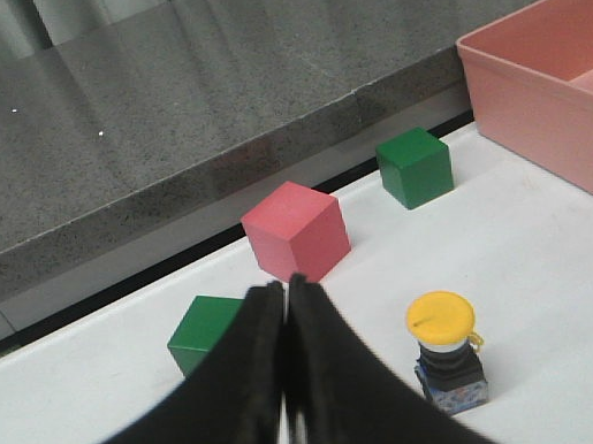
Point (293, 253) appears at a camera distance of 44.5 cm.
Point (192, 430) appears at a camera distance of 6.8 cm.
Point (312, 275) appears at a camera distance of 46.8 cm.
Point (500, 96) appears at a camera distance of 50.0 cm.
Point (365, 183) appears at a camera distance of 56.5 cm.
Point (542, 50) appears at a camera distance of 56.2 cm.
